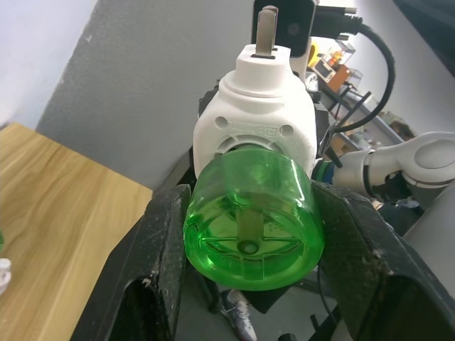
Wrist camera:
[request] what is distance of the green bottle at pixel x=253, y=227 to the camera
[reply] 0.084 m
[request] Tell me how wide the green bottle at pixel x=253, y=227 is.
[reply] 0.039 m
